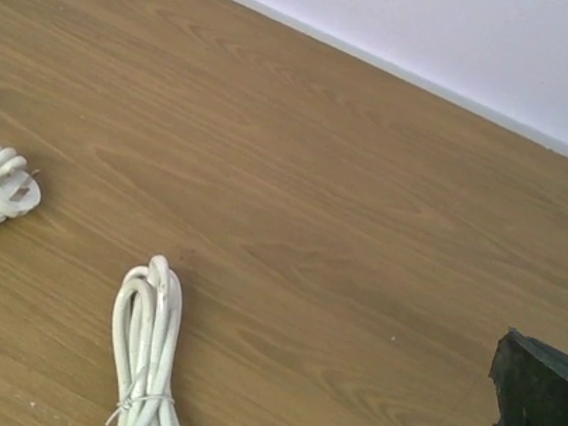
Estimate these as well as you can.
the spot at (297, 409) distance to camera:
34.5 centimeters.
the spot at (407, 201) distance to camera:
44.9 centimeters.
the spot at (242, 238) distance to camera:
39.7 centimeters.
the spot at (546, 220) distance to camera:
47.2 centimeters.
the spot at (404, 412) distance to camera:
36.0 centimeters.
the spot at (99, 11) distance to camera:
48.5 centimeters.
